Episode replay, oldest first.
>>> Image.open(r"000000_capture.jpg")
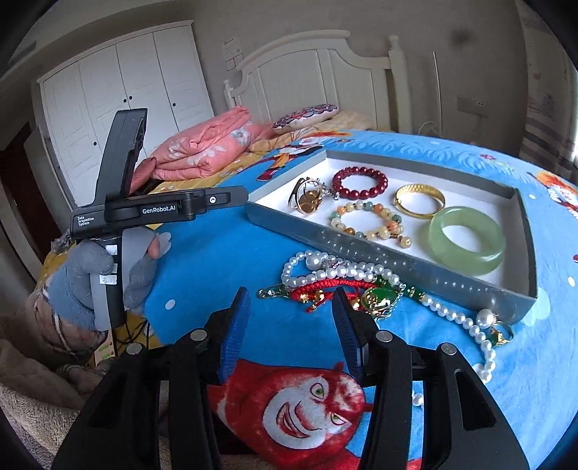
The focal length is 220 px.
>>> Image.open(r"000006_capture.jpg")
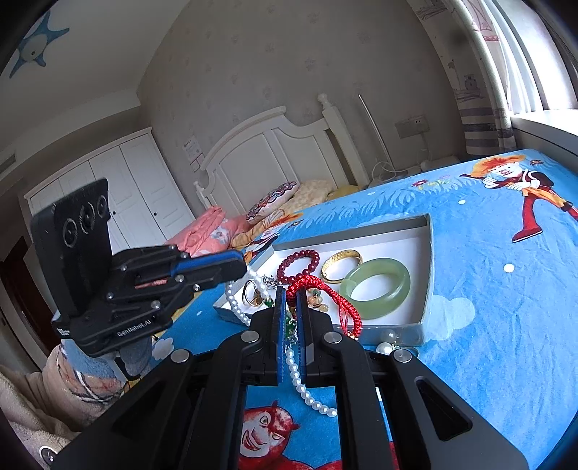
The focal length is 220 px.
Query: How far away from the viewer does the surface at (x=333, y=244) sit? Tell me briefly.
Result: Close to 35.1 cm.
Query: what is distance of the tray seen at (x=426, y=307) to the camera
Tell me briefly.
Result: About 13.8 cm from the camera.
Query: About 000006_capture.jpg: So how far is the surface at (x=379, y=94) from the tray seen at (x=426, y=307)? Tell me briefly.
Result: My estimate is 118.3 cm.
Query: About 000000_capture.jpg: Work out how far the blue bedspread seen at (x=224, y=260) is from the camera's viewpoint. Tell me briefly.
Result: It's about 22.2 cm away.
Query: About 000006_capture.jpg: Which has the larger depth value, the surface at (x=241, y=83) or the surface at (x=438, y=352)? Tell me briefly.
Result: It would be the surface at (x=241, y=83).
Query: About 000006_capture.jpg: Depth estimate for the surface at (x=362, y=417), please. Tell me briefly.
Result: About 4.2 cm.
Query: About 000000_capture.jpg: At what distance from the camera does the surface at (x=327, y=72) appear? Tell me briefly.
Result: It's 105.0 cm away.
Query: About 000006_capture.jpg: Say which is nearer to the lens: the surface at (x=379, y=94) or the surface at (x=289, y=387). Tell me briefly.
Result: The surface at (x=289, y=387) sits closer.
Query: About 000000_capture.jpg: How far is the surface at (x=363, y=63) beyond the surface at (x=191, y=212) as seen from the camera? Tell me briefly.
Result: I'd say 73.4 cm.
